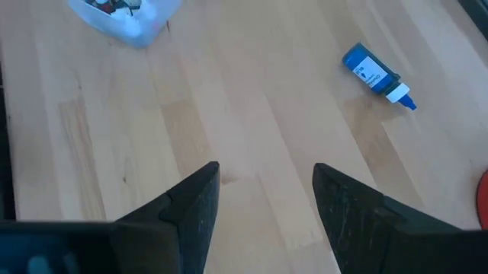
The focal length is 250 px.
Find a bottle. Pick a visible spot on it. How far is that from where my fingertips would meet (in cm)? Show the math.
Where the fingertips would meet: at (267, 178), depth ≈ 10.9 cm
Bottle: at (361, 62), depth ≈ 33.7 cm
Forward = object depth − fingertip depth = 33.7 − 10.9 = 22.8 cm
Right of the fingertips ≈ 15.3 cm
Down from the fingertips ≈ -12.1 cm
Distance = √(forward² + right² + down²) = √(22.8² + 15.3² + (-12.1)²) = 30.0 cm
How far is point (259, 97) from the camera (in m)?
0.34
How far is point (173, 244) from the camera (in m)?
0.06
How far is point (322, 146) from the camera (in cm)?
32.9
